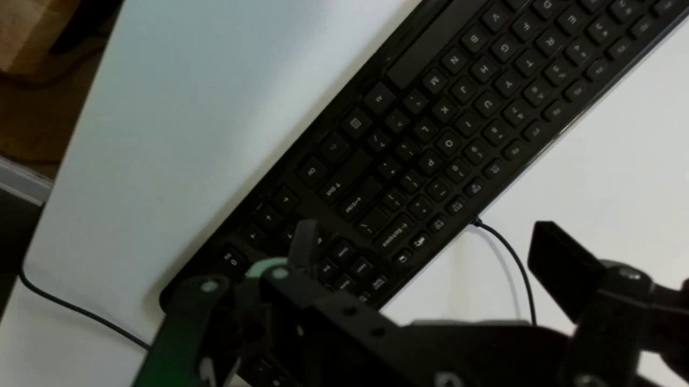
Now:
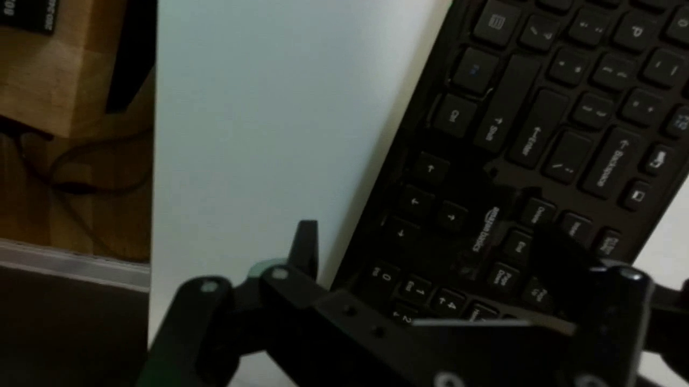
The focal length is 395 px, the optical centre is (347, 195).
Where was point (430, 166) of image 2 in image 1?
[286, 198]
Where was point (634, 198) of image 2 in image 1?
[400, 259]
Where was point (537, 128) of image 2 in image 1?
[359, 198]
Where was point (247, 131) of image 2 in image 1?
[165, 124]
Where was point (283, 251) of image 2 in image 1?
[164, 220]
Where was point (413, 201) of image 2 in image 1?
[268, 217]
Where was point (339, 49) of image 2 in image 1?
[252, 94]
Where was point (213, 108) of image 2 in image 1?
[143, 98]
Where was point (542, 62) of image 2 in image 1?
[374, 159]
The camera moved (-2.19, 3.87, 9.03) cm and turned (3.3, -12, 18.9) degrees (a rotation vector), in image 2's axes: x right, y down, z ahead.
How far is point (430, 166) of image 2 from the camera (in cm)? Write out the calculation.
Match in image 1: (286, 198)
Lens distortion: small
With the camera's turn undone = (286, 198) rotated by (-3.3, 12, -18.9) degrees = (376, 226)
Disparity in y = 226 - 166 = 60 px
Pixels from centre = 226 - 195 = 31 px
Depth = (focal length × move down - pixels from centre × move ahead) / disparity = (395 × 3.87 - 31 × 9.03) / 60 = (1528.65 - 279.93) / 60 = 1248.72 / 60 = 20.8 cm
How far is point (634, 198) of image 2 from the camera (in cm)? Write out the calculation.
Match in image 1: (400, 259)
Lens distortion: small
With the camera's turn undone = (400, 259) rotated by (-3.3, 12, -18.9) degrees = (511, 250)
Disparity in x = 511 - 634 = -123 px
Pixels from centre = 511 - 347 = 164 px
Depth = (focal length × move right - pixels from centre × move ahead) / disparity = (395 × (-2.19) - 164 × 9.03) / (-123) = (-865.05 - 1480.92) / (-123) = -2345.97 / (-123) = 19.1 cm
